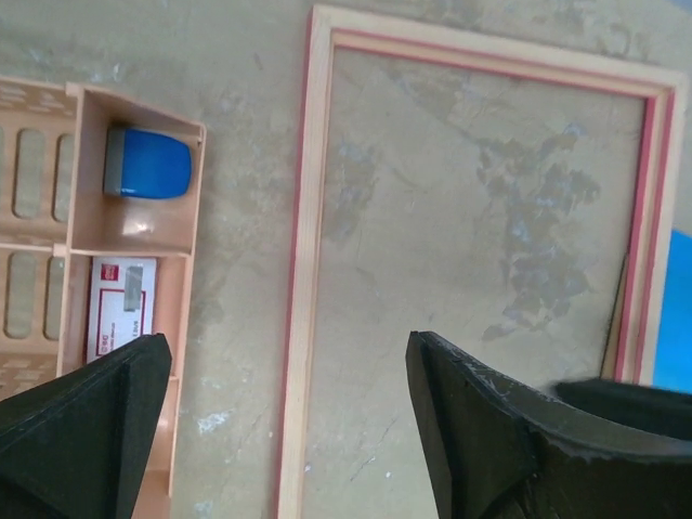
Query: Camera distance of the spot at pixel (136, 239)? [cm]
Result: 30.9
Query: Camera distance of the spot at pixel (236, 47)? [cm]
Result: 32.5
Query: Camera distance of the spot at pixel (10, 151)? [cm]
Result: 28.2
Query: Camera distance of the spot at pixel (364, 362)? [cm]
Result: 37.6
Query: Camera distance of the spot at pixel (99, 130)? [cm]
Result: 25.8
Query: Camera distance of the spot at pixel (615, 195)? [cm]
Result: 43.7
